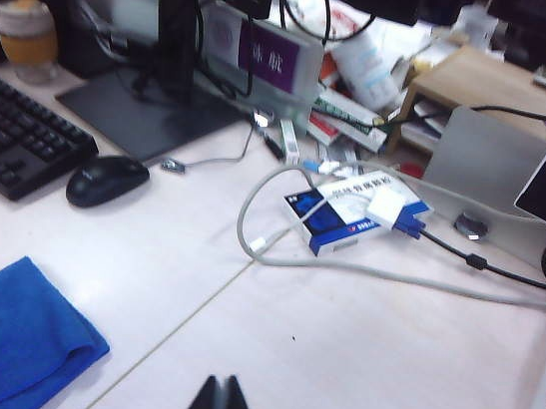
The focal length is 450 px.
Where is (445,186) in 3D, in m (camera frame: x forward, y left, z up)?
(0.645, -0.243, 0.026)

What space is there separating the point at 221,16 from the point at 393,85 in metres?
0.31

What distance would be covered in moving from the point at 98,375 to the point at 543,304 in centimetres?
52.3

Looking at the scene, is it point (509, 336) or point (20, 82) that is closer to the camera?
point (509, 336)

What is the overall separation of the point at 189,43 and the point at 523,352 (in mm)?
620

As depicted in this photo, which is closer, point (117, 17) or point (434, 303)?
point (434, 303)

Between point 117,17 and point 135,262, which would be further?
point 117,17

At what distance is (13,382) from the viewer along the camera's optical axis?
0.40 m

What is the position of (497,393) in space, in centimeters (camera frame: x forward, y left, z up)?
(47.7, -23.3, -19.6)

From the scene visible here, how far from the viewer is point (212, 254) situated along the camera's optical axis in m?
0.56

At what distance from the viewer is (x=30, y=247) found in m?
0.53

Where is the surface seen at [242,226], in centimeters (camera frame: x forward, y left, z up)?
(60.1, 4.1, -3.0)

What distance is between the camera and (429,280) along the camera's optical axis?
57.8 cm

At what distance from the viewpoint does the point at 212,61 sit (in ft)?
2.58

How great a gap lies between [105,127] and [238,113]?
219 mm

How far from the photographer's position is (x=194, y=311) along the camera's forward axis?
1.635 feet

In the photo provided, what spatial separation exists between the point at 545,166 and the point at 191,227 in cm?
39.7

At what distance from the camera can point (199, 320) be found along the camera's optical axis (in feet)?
1.61

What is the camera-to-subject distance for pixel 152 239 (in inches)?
22.25

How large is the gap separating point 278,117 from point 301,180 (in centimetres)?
13.6

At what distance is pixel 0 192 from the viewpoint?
1.882ft
